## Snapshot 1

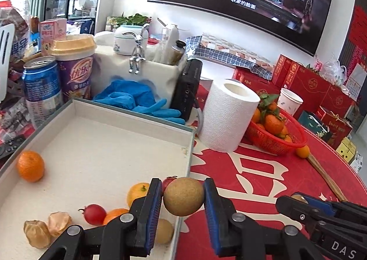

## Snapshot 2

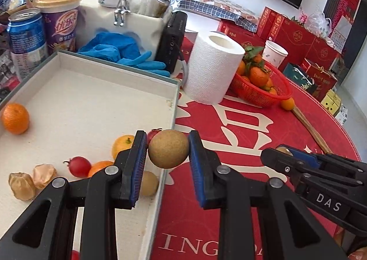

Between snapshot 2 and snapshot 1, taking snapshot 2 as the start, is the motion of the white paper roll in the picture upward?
no
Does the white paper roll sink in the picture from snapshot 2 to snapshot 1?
yes
